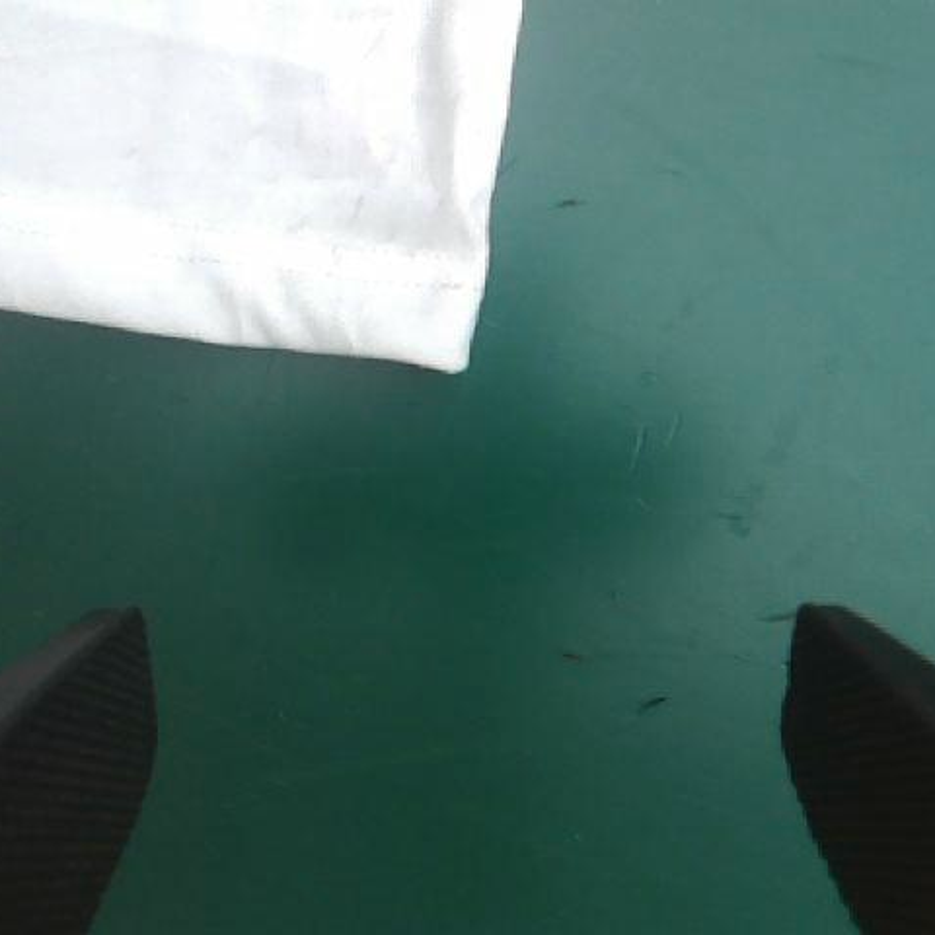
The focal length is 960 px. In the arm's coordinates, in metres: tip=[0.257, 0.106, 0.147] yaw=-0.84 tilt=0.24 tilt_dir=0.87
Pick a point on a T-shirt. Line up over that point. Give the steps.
T-shirt: at (162, 176)
Spot straight below the gripper: (470, 541)
Error right in the picture ~ -0.058 m
Error up in the picture ~ 0.070 m
Picture right, in the arm's axes = (cos(yaw), sin(yaw)) = (cos(-0.84), sin(-0.84)) = (0.667, -0.745)
Picture up, in the arm's axes = (-sin(yaw), cos(yaw)) = (0.745, 0.667)
Move = error right * picture right + error up * picture up = -0.058 * (0.667, -0.745) + 0.070 * (0.745, 0.667) = (0.013, 0.090) m
New position = tip + move = (0.257, 0.106) + (0.013, 0.090) = (0.270, 0.196) m
Distance to move = sqrt(0.013**2 + 0.090**2) = 0.091 m
Already lined up (within 0.02 m)? 0.091 >= 0.02, so no
